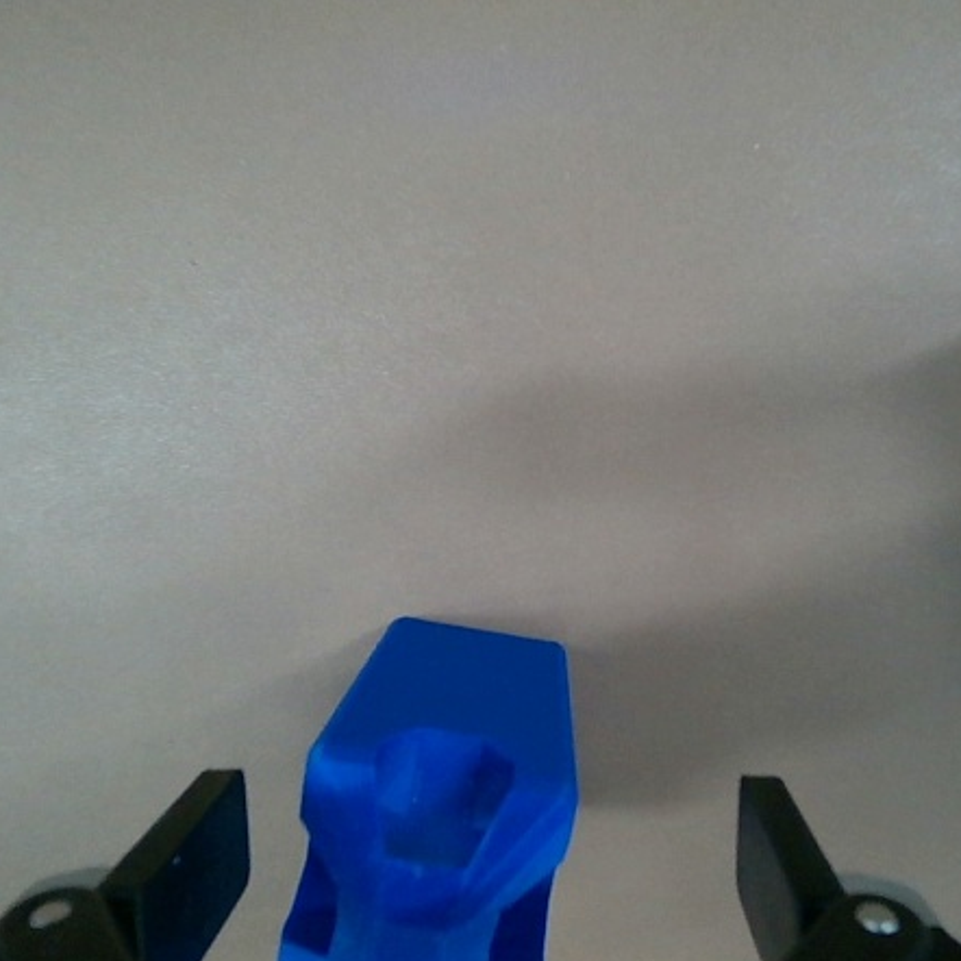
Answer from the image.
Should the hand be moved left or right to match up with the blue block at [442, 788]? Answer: Left.
